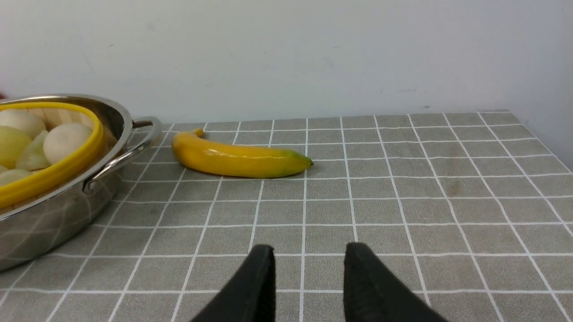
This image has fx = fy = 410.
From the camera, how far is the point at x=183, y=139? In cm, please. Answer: Estimated at 48.8 cm.
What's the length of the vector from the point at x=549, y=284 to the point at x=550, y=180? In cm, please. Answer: Close to 15.0 cm.
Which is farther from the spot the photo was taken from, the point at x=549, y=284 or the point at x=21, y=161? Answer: The point at x=21, y=161 is farther.
